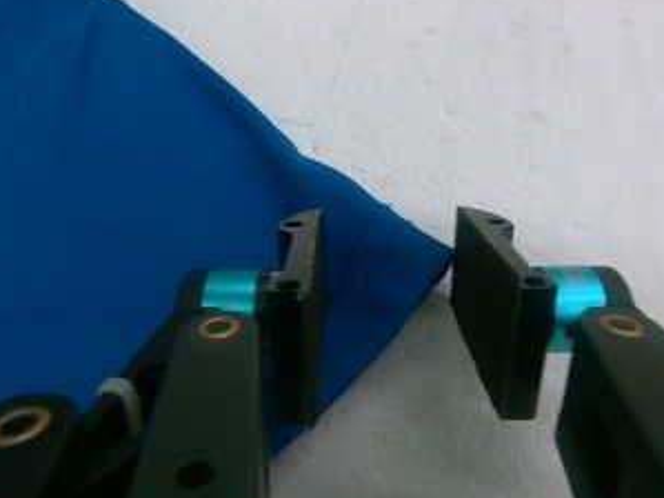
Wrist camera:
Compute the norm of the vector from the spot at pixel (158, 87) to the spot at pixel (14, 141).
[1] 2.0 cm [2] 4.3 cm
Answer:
2
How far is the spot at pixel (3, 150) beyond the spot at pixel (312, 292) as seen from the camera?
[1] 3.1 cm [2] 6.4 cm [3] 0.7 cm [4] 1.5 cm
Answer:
2
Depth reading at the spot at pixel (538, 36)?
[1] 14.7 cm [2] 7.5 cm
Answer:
1
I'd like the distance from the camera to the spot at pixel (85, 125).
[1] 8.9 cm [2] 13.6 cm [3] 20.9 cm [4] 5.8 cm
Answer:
2
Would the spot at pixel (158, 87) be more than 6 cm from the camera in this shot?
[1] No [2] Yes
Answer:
2
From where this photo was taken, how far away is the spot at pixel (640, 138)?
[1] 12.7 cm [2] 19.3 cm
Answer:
1
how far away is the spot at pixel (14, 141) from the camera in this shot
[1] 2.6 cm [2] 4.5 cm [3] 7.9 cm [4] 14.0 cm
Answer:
4
